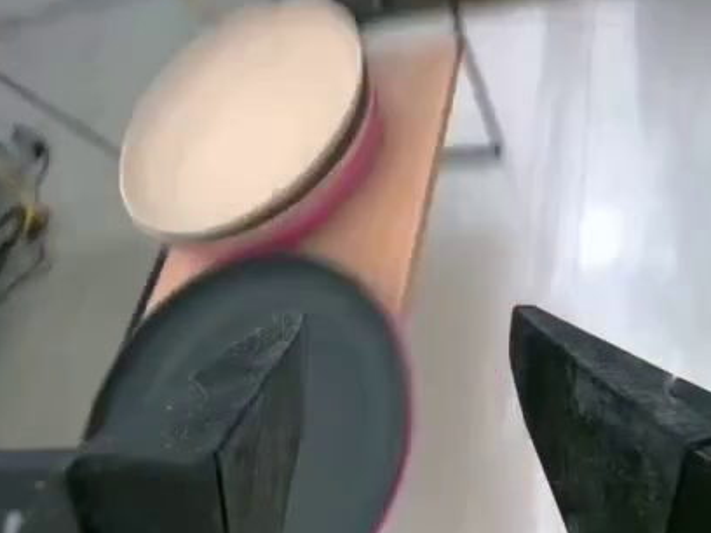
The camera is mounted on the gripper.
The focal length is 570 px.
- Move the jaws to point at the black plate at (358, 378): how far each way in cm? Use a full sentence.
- The in-plane displacement between the gripper axis and the black plate at (358, 378) amounts to 1.2 cm to the left and 11.7 cm down.
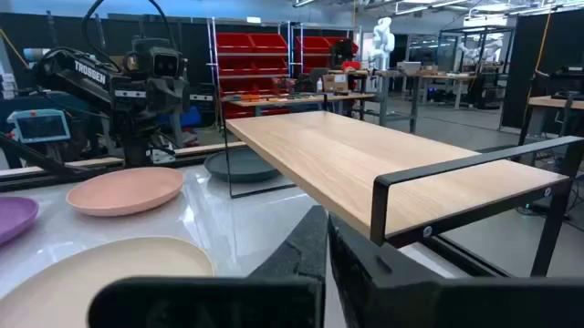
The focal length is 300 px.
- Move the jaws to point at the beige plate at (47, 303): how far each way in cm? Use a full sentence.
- The in-plane displacement between the gripper axis and the beige plate at (47, 303) amounts to 26.0 cm to the left and 18.0 cm down.
